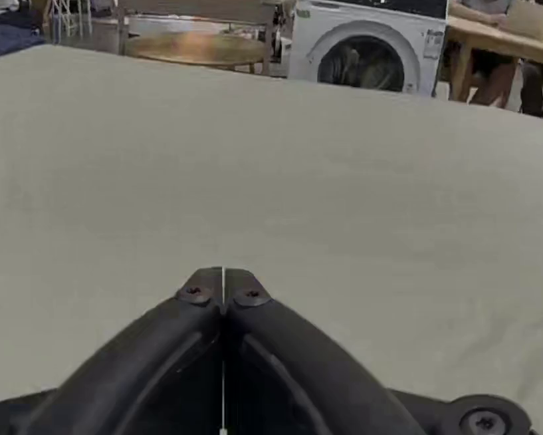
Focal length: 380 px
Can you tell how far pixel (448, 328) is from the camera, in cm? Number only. 33.1
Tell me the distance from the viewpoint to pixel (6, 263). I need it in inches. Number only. 11.9
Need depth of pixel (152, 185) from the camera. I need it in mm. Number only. 453
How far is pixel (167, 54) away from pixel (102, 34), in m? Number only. 2.833
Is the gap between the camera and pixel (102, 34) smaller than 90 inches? No.
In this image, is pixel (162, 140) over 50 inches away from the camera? No.
